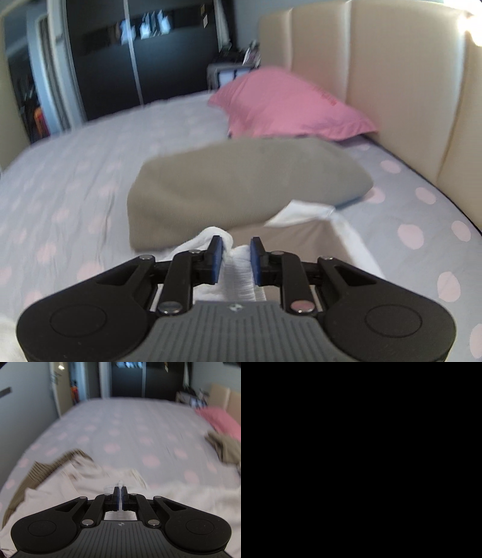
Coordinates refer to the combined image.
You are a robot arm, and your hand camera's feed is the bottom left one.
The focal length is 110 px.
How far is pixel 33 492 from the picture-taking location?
0.277 meters

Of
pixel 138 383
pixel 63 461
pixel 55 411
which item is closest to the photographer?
pixel 63 461

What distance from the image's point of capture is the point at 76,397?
290.8 cm

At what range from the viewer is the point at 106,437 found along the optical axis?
0.578m

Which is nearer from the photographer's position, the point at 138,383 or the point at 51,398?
the point at 51,398

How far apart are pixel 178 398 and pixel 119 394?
3.964 ft

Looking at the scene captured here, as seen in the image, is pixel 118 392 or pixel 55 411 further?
pixel 118 392

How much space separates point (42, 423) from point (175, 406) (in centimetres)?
188.2

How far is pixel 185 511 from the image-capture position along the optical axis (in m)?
0.065

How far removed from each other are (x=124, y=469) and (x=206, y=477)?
35.7 centimetres

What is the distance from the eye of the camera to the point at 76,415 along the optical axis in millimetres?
884

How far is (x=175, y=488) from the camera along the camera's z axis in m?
0.335

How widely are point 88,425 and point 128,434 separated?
285 millimetres

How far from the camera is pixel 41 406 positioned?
1.200 m

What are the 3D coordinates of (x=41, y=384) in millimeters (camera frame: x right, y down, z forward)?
(-1212, -1179, 1034)

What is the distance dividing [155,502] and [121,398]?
1.431 metres

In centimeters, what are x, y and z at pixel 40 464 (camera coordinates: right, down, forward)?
(-36.2, 0.7, 40.3)

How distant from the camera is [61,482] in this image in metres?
0.293

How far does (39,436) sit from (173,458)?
171.6 centimetres

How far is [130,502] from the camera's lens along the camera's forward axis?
9.8 cm

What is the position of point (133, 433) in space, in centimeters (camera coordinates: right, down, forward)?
(6.2, -17.0, 61.5)

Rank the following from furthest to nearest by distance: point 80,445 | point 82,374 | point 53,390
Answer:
1. point 82,374
2. point 53,390
3. point 80,445

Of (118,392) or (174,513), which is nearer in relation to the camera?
(174,513)
